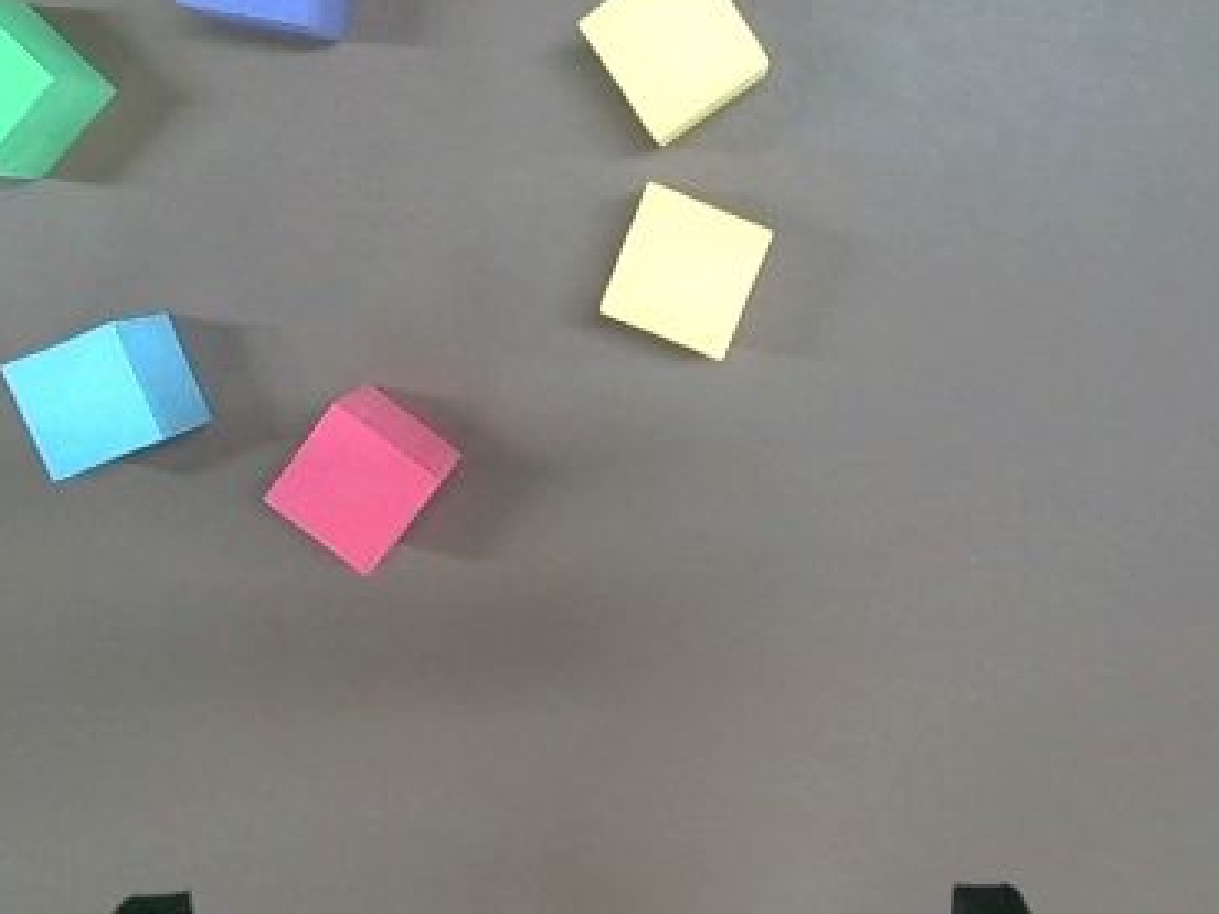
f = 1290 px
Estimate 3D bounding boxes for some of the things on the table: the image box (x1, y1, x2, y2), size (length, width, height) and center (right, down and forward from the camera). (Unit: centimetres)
- light blue cube: [0, 315, 209, 480]; [7.0, 5.8, 6.4]; [-23.5, -3.3, 62.9] cm

